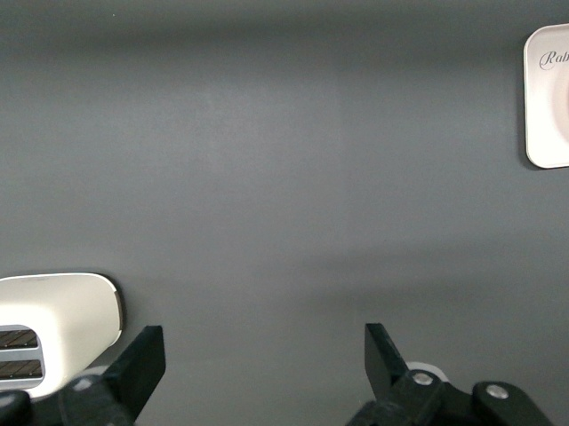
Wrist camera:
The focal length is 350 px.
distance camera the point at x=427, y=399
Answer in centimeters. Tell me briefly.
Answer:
In this image, the depth of the point at x=427, y=399 is roughly 9.5 cm.
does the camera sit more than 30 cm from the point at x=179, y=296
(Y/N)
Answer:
Y
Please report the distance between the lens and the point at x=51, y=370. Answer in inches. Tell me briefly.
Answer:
The estimated depth of the point at x=51, y=370 from the camera is 17.3 in.
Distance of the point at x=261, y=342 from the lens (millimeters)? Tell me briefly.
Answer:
From the lens, the point at x=261, y=342 is about 604 mm away.
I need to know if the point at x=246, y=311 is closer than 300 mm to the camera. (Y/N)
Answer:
N
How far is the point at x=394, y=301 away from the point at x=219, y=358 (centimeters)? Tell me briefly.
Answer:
The estimated distance from the point at x=219, y=358 to the point at x=394, y=301 is 32.3 cm.
